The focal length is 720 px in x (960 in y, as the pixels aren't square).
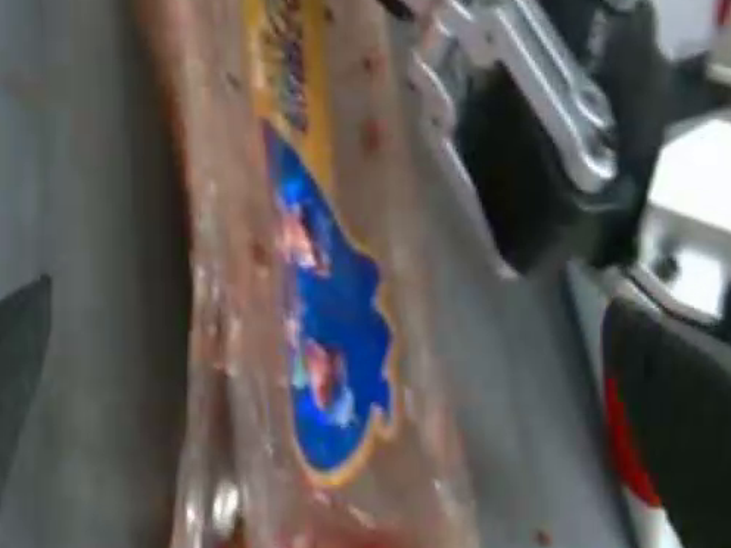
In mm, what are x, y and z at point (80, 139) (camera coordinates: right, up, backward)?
(-71, 25, -170)

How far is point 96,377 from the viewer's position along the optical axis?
15.7cm

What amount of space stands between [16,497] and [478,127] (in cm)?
12.7

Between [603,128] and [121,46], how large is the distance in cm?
12.3

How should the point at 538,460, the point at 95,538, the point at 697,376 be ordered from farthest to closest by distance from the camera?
the point at 538,460
the point at 95,538
the point at 697,376

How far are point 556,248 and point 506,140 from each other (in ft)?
0.08

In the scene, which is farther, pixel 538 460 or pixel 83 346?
pixel 538 460

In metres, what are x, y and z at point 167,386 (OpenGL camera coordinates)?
(-0.049, -0.021, -0.173)

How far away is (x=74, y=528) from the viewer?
143 mm

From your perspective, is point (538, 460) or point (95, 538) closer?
point (95, 538)

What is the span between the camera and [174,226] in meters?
0.19

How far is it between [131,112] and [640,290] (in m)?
0.13

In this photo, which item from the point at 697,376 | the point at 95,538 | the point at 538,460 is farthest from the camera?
the point at 538,460

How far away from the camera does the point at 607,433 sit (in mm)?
423

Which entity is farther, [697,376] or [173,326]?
[173,326]

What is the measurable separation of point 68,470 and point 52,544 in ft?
0.04

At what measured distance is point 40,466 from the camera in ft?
0.46

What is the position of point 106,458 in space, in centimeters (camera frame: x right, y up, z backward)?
(-5.8, -3.1, -15.3)

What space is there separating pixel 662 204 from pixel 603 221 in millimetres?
14

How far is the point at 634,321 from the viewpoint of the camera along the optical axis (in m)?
0.12

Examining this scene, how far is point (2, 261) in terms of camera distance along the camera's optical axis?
0.472 feet

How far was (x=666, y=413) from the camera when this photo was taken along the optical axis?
11.5 cm

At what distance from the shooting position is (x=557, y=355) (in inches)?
15.82
